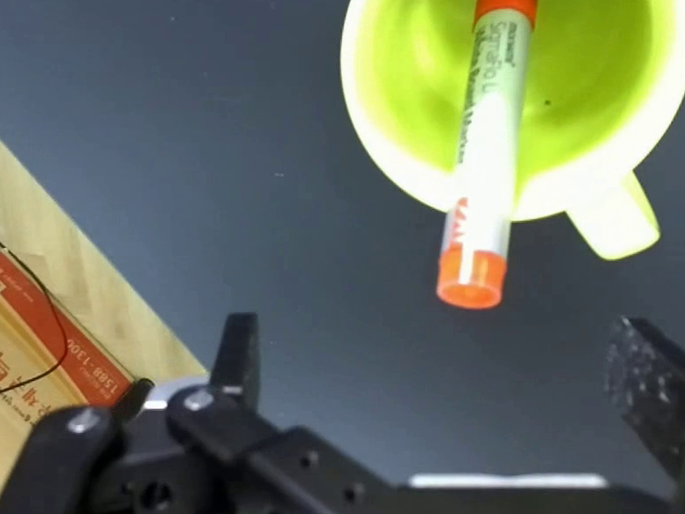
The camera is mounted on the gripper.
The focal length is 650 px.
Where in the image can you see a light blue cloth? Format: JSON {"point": null}
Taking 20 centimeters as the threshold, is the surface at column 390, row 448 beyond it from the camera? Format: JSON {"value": true}
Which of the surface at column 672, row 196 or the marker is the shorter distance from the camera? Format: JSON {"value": "marker"}
